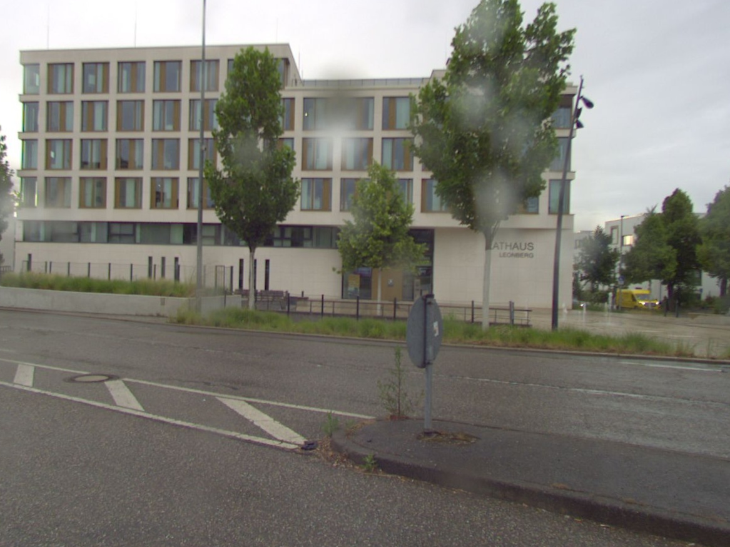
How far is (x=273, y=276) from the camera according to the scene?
5248cm

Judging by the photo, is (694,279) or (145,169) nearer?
(145,169)

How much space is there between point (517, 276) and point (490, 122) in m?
39.1

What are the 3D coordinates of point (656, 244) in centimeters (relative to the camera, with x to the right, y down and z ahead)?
(2055, -204, 4827)

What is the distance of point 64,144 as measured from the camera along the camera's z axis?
51.7 m

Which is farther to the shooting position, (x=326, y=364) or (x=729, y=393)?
(x=326, y=364)

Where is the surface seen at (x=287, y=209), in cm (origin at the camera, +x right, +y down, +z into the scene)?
(-229, -182, 1811)

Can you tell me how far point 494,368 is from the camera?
10.2 m

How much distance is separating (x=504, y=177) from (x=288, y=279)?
39.2m

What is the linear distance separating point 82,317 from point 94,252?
35298 millimetres

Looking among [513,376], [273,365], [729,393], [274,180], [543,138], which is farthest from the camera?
[274,180]

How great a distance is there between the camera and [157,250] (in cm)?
5147

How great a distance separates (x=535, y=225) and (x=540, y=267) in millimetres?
3302

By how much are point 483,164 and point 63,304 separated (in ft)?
48.0

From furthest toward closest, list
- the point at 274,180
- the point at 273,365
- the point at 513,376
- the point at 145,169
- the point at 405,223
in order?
the point at 145,169, the point at 405,223, the point at 274,180, the point at 273,365, the point at 513,376

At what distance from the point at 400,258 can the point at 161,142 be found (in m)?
31.2

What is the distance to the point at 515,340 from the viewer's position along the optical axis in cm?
1315

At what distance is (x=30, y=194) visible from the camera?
174 feet

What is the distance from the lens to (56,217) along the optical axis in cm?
5119

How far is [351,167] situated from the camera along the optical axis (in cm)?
5150

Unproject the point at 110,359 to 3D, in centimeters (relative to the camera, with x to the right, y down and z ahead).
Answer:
(-444, 148, 1043)

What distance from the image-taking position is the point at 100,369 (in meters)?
9.50

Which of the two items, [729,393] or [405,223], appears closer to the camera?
[729,393]
